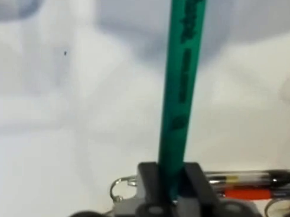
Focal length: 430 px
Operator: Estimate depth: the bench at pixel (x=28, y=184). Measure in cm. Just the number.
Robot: 31.6
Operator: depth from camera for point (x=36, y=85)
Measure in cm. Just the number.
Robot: 27.9
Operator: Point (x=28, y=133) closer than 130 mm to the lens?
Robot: no
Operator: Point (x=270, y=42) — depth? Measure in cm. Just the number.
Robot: 29.3
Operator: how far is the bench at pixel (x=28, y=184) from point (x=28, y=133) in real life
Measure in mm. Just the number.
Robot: 46
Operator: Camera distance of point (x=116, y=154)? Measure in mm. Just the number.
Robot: 316
